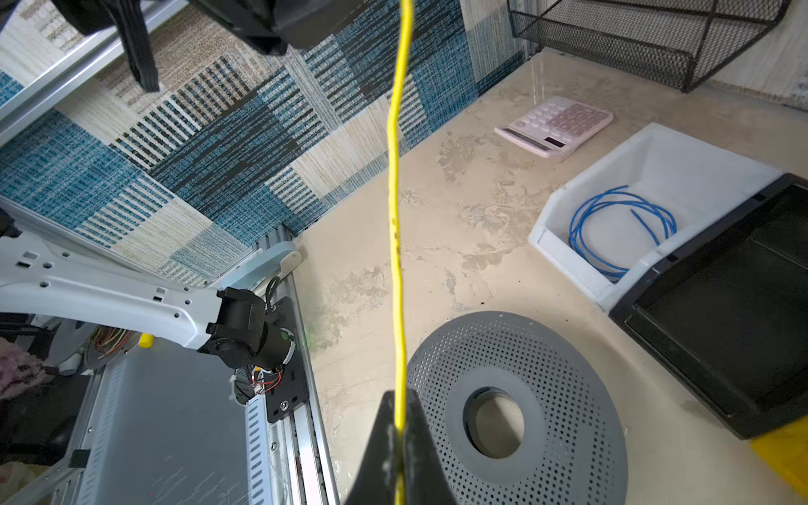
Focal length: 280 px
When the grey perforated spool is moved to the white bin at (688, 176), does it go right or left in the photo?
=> right
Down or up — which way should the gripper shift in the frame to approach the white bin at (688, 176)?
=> up
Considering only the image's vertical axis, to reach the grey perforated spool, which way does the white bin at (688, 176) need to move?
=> down
